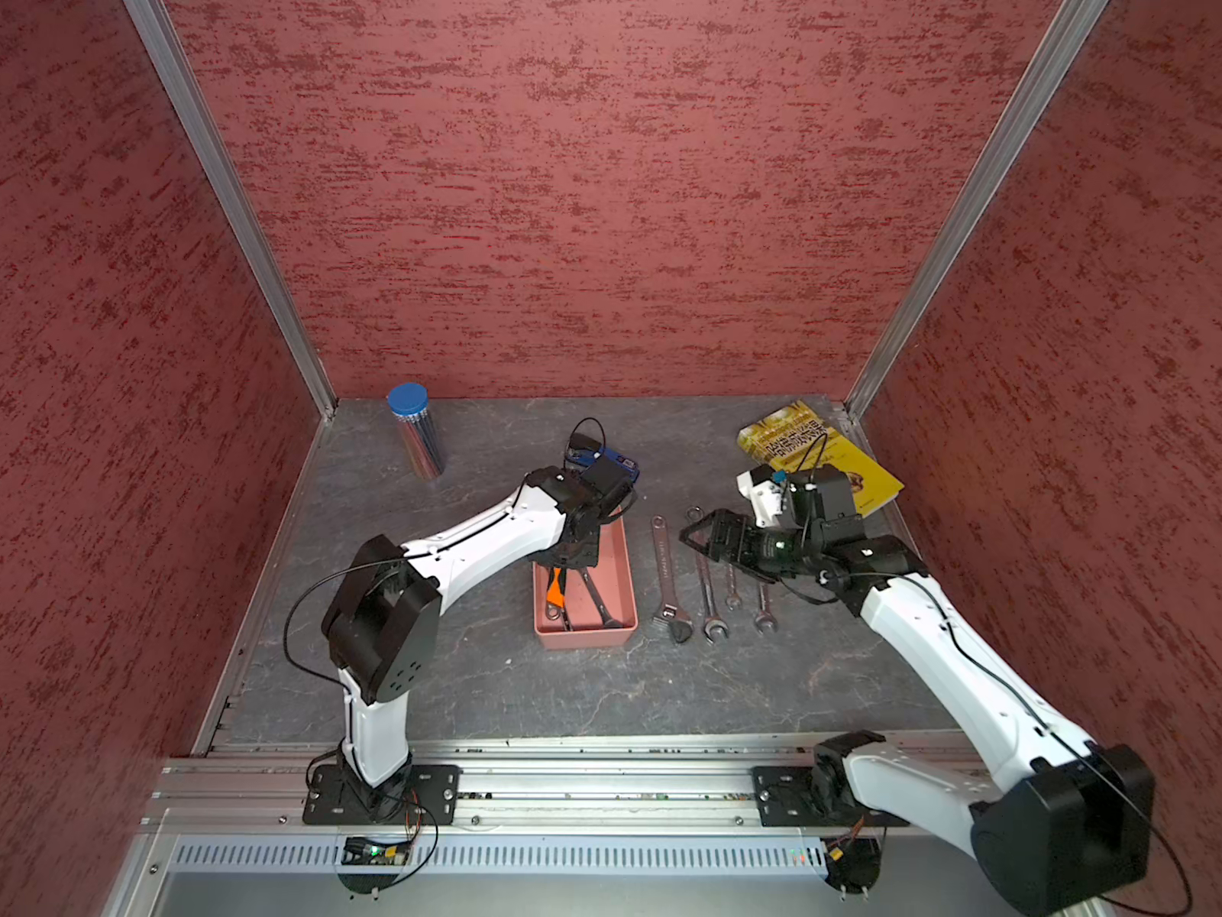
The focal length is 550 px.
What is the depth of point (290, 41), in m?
0.746
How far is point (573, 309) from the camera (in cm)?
108.1
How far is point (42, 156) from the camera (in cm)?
58.9
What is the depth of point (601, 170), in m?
0.871
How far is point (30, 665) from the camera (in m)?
0.582
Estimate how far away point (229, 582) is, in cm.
92.8
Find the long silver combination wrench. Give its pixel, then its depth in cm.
(670, 607), 92.7 cm
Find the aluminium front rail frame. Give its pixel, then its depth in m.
(625, 831), 0.735 m
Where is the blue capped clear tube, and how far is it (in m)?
(408, 402), 0.954 m
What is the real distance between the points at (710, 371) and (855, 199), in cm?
41.1
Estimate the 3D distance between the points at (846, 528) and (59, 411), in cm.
88.3
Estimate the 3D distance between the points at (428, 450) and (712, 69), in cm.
75.2
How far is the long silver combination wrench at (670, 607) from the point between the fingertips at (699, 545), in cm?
18.1
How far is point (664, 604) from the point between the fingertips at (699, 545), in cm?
18.1
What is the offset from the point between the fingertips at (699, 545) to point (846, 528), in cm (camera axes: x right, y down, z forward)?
12.1, -5.0, -18.2
